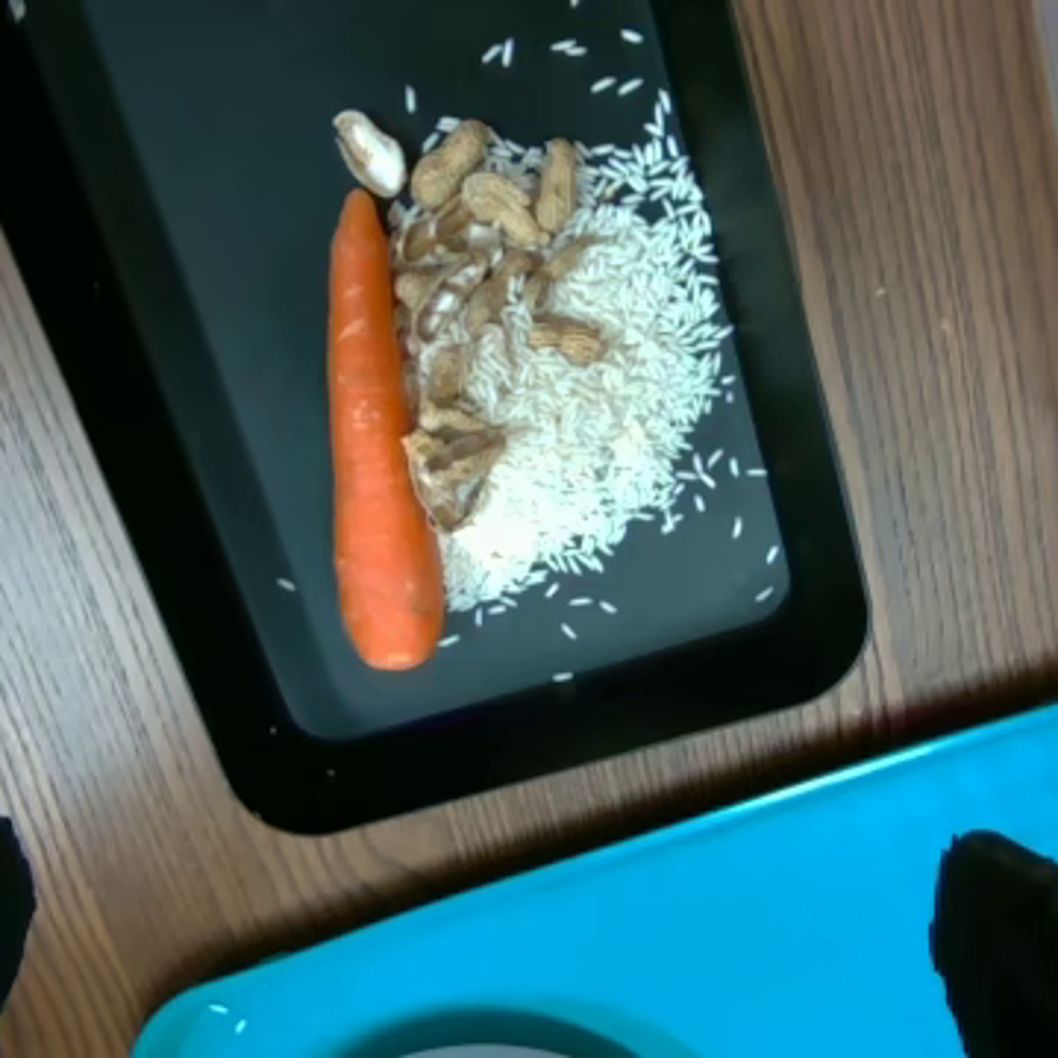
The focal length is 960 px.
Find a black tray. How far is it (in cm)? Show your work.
Pixel: (101, 86)
Edges: (85, 427), (783, 238)
Size in the image = √((783 - 85)² + (427 - 238)²) = 723 px
Physical size ≈ 19.3 cm
Depth = focal length · physical size / size in the image = 960 · 19.3 / 723 = 25.6 cm
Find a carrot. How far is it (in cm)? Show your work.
Pixel: (386, 559)
Edges: (343, 209), (400, 667)
Size in the image = √((400 - 343)² + (667 - 209)²) = 462 px
Physical size ≈ 12.9 cm
Depth = focal length · physical size / size in the image = 960 · 12.9 / 462 = 26.8 cm
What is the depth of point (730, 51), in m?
0.236
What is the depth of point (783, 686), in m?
0.279
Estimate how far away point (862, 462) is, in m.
0.291
